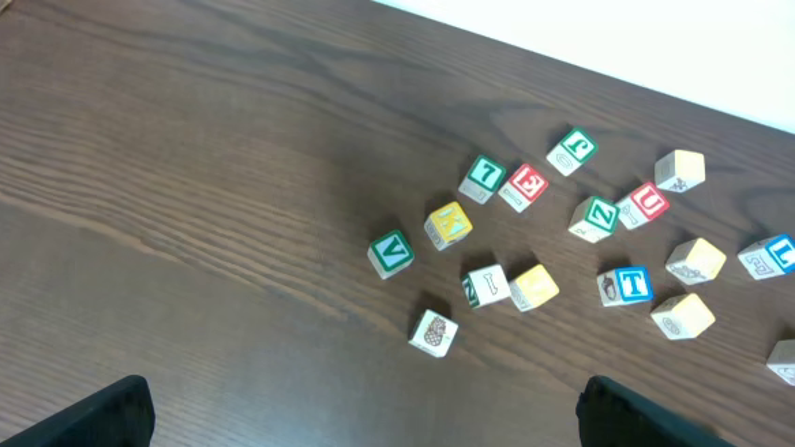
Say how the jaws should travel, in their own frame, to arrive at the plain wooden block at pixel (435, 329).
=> 6.2 cm right / 15.5 cm down / 23.4 cm forward
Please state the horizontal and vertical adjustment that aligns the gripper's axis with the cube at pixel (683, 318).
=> 28.6 cm right / 15.7 cm down
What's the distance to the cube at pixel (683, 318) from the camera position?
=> roughly 39.0 cm
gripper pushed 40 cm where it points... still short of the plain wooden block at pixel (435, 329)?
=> no
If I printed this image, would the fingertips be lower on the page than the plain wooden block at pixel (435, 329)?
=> yes
